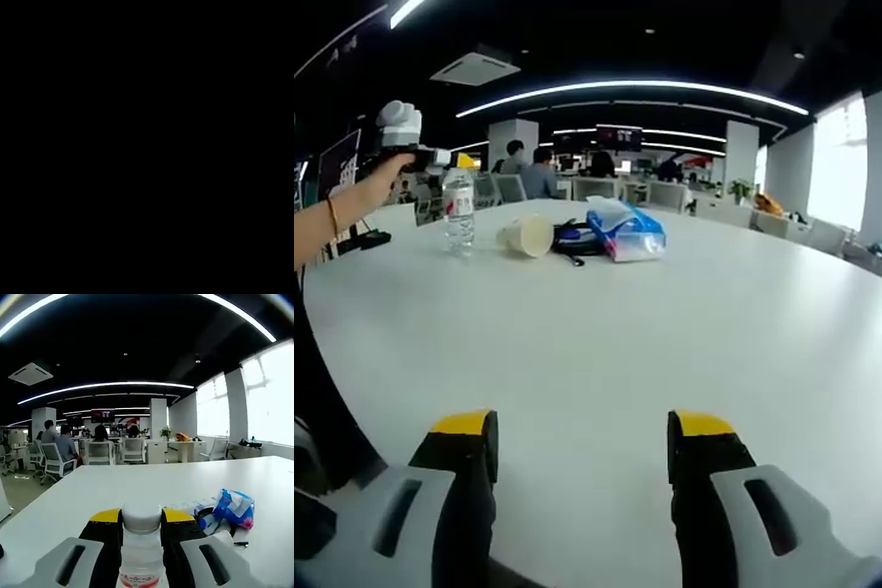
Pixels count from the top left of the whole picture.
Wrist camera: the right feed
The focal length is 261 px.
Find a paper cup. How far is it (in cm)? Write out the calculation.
Position in the image: (528, 235)
Opposite edges: (504, 226), (551, 241)
Size in the image = √((551 − 504)² + (241 − 226)²) = 49 px
Actual size ≈ 8.5 cm
Distance from the camera = focal length × actual size ÷ size in the image = 261 × 8.5 ÷ 49 = 45.3 cm
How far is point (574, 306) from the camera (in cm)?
29.5
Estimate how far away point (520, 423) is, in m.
0.155
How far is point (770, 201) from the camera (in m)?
2.419
